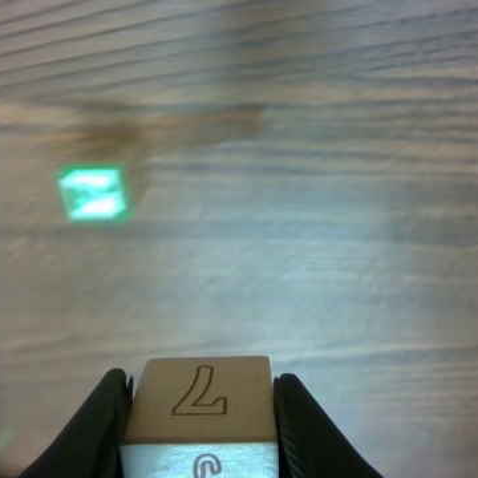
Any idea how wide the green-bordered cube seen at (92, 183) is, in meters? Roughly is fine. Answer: 0.03m
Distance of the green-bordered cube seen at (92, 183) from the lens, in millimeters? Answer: 194mm
